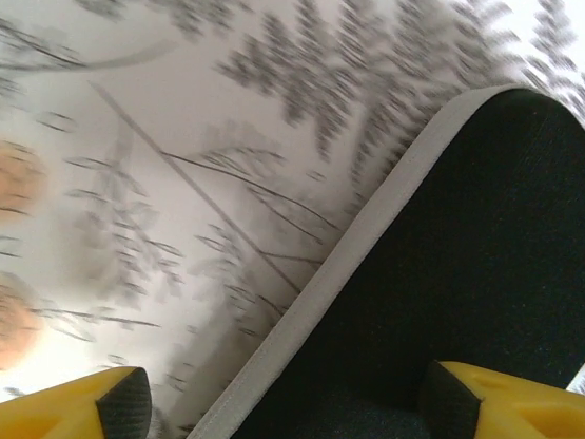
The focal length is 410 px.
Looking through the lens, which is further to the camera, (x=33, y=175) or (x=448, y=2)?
(x=448, y=2)

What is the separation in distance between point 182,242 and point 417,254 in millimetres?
64

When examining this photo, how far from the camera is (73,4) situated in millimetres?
99

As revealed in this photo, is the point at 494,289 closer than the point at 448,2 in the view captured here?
Yes

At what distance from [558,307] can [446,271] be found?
39 millimetres

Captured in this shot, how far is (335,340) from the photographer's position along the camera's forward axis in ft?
0.320

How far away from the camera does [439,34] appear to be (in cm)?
13.1

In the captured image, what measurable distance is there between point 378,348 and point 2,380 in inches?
3.98

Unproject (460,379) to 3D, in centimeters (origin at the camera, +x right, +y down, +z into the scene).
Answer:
(3.2, 3.1, 7.9)

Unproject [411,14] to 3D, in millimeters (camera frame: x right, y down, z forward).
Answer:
(36, -62, 127)

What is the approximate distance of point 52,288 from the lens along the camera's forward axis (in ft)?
0.353

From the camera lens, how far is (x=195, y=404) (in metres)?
0.126

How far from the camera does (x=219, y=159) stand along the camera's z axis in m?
0.116

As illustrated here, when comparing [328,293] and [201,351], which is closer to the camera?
[328,293]

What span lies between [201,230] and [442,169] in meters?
0.066

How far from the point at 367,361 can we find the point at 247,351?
44 mm

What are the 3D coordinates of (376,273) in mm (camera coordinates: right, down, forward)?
(20, 13, 98)

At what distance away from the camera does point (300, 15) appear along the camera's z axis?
0.383 feet

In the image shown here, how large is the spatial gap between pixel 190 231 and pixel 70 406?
0.057m

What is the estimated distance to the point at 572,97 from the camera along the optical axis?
0.153m

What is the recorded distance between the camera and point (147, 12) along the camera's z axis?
0.343 feet
